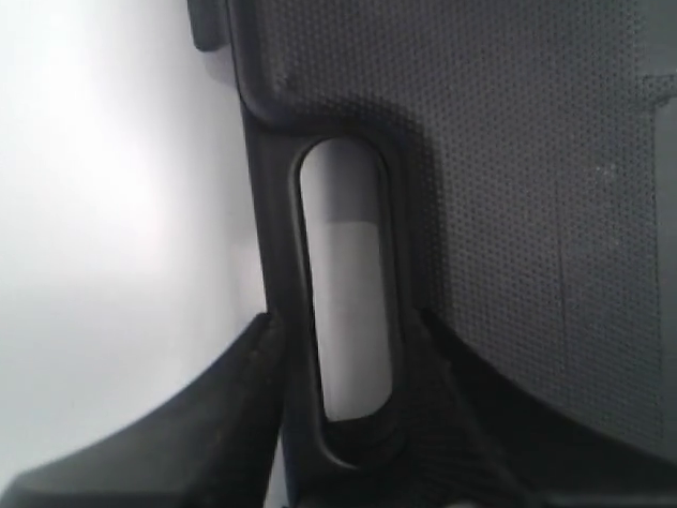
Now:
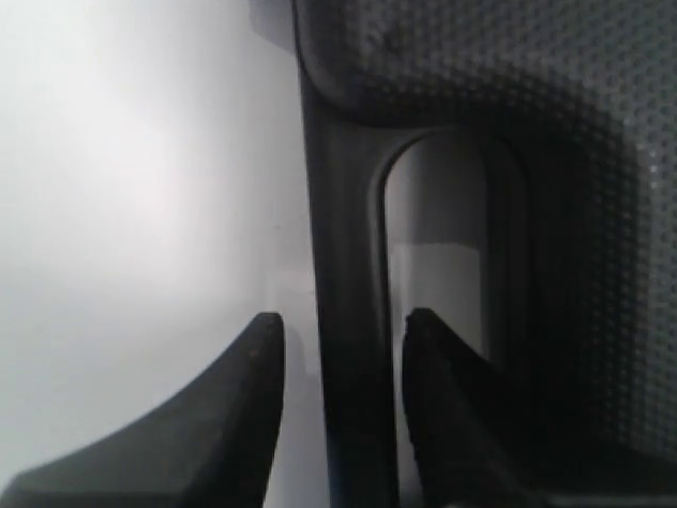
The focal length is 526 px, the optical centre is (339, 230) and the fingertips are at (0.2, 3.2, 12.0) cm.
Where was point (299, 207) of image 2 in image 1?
[245, 199]
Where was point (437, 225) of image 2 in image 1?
[346, 206]
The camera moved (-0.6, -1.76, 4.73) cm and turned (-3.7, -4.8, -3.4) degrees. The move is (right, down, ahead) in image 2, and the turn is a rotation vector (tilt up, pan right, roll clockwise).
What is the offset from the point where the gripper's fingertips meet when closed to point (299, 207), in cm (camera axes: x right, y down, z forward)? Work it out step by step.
In image 1: (245, 199)
Lens distortion: small
Without the rotation = (245, 199) rotated by (3.7, 4.8, 3.4) degrees = (292, 161)
Parallax in y = 161 - 207 = -46 px
Pixels from centre = 161 - 230 = -69 px
Depth = (focal length * move down - pixels from centre * move ahead) / parallax = (526 * (-1.76) - (-69) * 4.73) / (-46) = (-925.76 - (-326.37)) / (-46) = -599.39 / (-46) = 13.0 cm
Right of the camera = (x - centre x) * depth / focal length = (299 - 339) * 13.0 / 526 = -1.0 cm
Down from the camera = (y - centre y) * depth / focal length = (207 - 230) * 13.0 / 526 = -0.6 cm
From the fingertips = (right, down, depth) - fingertips = (-1.0, -0.6, 13.0) - (0.2, 3.2, 12.0) = (-1.2, -3.8, 1.0) cm
Between the fingers? no
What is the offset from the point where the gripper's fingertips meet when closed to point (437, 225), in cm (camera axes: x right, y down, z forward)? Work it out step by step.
In image 1: (346, 206)
Lens distortion: small
Without the rotation = (346, 206) rotated by (3.7, 4.8, 3.4) degrees = (393, 173)
Parallax in y = 173 - 225 = -52 px
Pixels from centre = 173 - 230 = -57 px
Depth = (focal length * move down - pixels from centre * move ahead) / parallax = (526 * (-1.76) - (-57) * 4.73) / (-52) = (-925.76 - (-269.61)) / (-52) = -656.15 / (-52) = 12.6 cm
Right of the camera = (x - centre x) * depth / focal length = (437 - 339) * 12.6 / 526 = 2.3 cm
Down from the camera = (y - centre y) * depth / focal length = (225 - 230) * 12.6 / 526 = -0.1 cm
From the fingertips = (right, down, depth) - fingertips = (2.3, -0.1, 12.6) - (0.2, 3.2, 12.0) = (2.1, -3.3, 0.6) cm
Between the fingers? no
